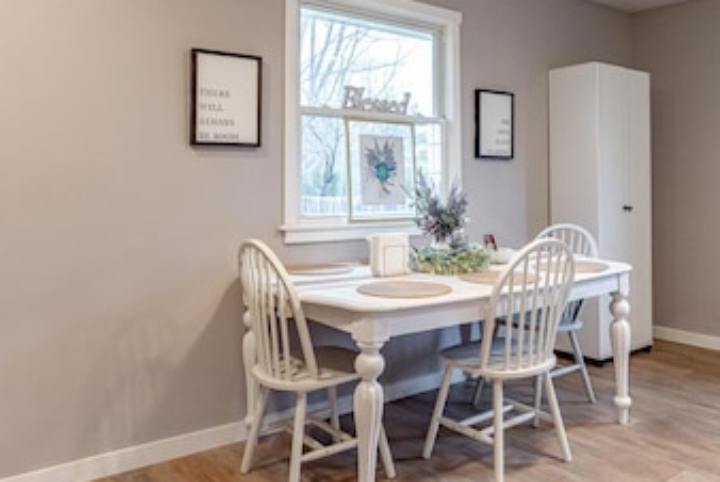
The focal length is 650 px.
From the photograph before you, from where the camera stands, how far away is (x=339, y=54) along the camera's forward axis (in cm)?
320

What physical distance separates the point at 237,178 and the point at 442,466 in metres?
1.46

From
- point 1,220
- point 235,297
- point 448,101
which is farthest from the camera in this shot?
point 448,101

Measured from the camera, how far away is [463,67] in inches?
140

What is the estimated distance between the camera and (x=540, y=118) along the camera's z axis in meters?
3.96

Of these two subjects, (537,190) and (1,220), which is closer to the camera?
(1,220)

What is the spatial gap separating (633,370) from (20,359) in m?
3.07

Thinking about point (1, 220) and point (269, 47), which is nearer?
point (1, 220)

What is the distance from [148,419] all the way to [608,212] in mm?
2702

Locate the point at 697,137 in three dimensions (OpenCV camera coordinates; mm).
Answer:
(2326, -708, 4130)

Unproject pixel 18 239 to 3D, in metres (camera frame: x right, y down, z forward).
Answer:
(-1.17, -0.01, 2.45)

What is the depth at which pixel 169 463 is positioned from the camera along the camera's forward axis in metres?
2.75

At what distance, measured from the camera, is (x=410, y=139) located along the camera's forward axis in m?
3.44

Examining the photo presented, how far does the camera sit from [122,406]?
8.83ft

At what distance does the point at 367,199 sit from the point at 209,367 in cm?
107

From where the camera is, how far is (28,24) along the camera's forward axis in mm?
2421

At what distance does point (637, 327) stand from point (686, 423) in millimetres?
1208

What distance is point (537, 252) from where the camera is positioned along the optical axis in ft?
7.62

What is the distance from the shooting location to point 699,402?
313cm

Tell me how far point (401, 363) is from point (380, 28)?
175 cm

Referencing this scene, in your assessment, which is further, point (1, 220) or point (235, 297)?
point (235, 297)

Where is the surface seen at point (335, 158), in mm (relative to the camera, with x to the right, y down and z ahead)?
(-104, -410, 3202)

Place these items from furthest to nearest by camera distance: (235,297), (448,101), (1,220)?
(448,101) > (235,297) > (1,220)
